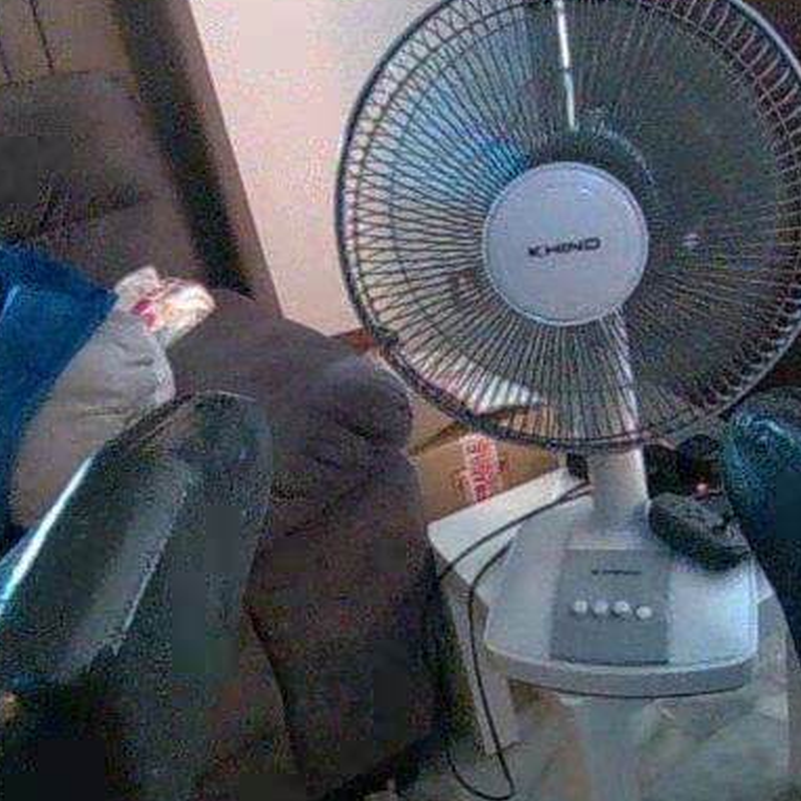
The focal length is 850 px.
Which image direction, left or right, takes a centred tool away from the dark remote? left
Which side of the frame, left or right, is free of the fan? left
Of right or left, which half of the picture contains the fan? right
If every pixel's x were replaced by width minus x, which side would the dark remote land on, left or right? left
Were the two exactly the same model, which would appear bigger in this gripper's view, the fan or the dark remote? the fan
